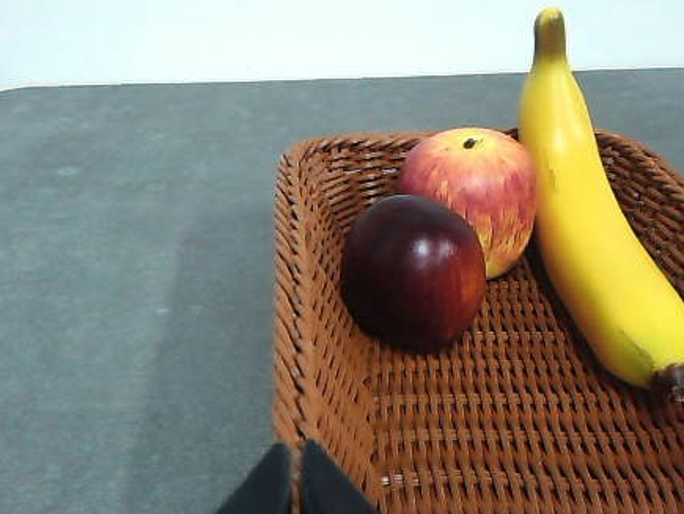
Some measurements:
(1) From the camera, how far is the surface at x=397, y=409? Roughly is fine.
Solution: 0.29 m
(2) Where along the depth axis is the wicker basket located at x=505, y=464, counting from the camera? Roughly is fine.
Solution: 0.27 m
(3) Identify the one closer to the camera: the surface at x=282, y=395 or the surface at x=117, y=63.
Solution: the surface at x=282, y=395
